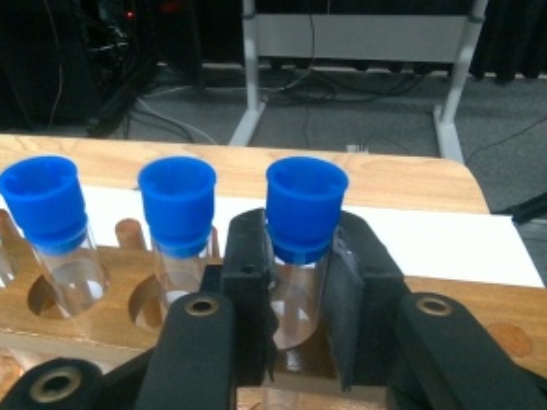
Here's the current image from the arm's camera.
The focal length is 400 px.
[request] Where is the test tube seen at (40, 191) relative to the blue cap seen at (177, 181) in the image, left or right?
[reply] left
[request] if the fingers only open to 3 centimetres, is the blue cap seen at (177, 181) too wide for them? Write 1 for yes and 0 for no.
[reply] 0
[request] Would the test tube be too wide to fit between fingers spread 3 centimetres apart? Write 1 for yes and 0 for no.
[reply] 0
